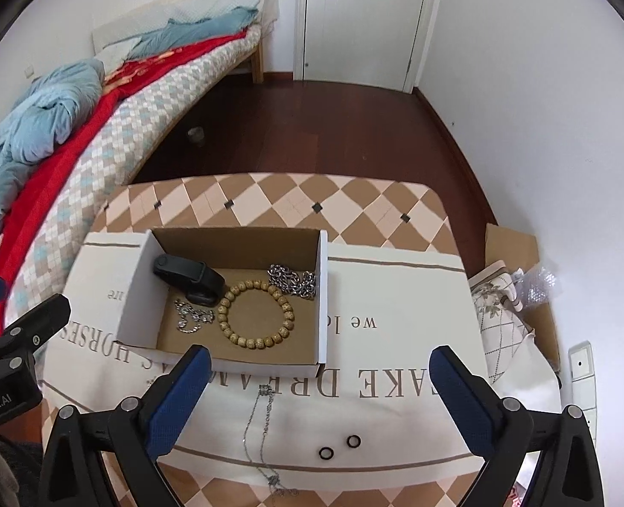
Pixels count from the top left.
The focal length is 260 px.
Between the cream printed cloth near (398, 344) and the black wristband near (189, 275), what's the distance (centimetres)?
21.9 centimetres.
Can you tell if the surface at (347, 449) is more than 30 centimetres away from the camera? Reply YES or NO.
NO.
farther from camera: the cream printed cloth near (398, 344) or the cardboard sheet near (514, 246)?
The cardboard sheet.
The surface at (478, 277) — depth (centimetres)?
60.7 centimetres.
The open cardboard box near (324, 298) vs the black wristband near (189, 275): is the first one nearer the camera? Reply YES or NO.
YES.
